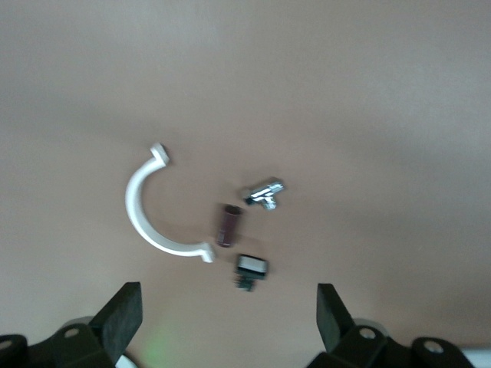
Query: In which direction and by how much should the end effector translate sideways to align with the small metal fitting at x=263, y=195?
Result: 33 mm right
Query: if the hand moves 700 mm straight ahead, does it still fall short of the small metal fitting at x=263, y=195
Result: no
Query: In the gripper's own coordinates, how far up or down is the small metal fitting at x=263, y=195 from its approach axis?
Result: 27 mm up
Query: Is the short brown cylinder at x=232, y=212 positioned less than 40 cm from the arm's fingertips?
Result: yes
